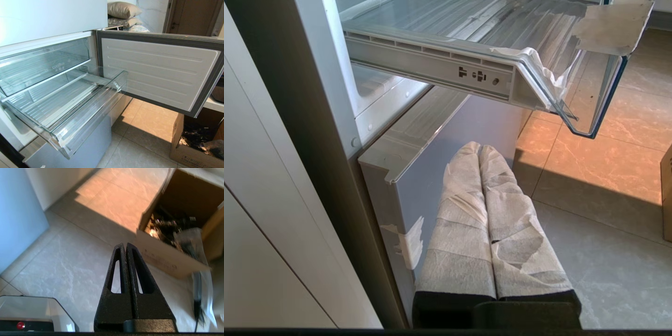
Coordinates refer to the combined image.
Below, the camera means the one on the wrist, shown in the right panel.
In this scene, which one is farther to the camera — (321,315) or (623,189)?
(623,189)

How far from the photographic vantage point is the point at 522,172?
4.633 ft

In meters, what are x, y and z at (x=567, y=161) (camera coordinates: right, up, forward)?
(0.577, 0.035, 1.467)

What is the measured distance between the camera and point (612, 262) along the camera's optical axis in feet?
3.600

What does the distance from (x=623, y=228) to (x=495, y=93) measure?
1.153m

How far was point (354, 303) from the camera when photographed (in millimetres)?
508

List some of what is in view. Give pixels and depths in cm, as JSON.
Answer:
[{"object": "drawer", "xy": [432, 65], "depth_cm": 30.9}]

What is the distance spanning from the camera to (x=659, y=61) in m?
2.133

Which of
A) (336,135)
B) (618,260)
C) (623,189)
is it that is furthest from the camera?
(623,189)

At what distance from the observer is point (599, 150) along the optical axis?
4.954ft

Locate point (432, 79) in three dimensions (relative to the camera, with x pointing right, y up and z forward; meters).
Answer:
(-0.017, 0.092, 0.318)

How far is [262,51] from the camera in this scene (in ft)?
0.872

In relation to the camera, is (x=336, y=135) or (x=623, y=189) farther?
(x=623, y=189)

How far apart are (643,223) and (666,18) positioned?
0.902 m

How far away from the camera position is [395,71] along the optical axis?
1.097 feet

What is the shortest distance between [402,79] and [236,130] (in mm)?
212

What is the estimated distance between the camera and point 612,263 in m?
1.097

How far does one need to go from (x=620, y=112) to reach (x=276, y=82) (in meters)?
1.858
